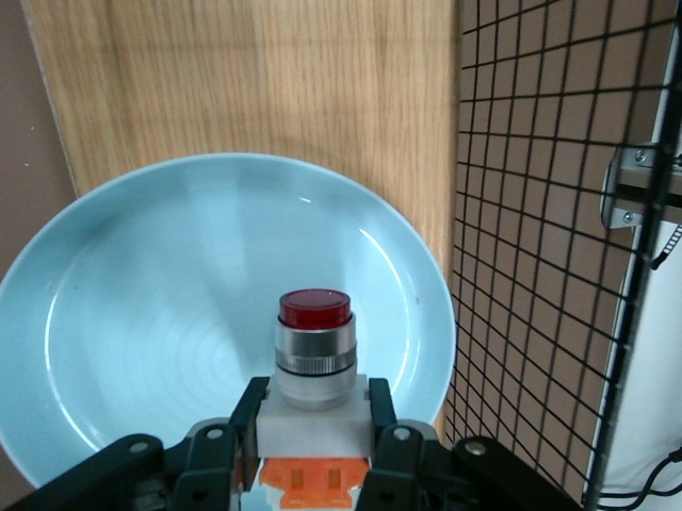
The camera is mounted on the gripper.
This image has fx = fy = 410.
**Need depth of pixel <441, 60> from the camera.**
~16.5cm

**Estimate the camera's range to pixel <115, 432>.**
~17.7cm

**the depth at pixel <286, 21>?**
~14.8cm

